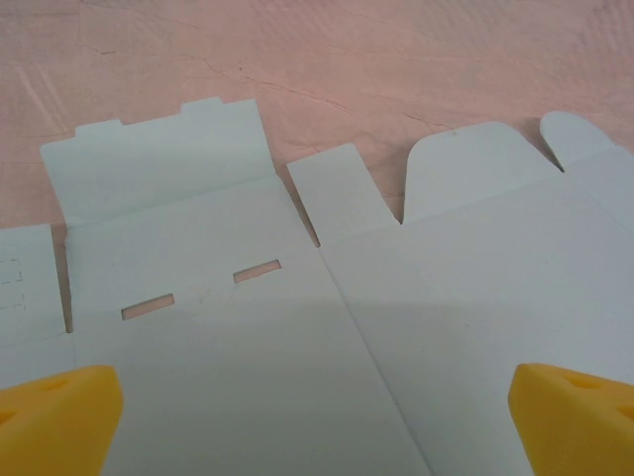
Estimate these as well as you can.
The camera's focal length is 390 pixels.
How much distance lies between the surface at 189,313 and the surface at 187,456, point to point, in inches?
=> About 2 in
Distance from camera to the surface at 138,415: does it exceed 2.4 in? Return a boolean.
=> True
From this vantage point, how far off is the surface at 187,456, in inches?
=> About 5 in
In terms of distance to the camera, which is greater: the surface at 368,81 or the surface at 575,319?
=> The surface at 368,81
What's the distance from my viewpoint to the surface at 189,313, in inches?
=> About 6 in
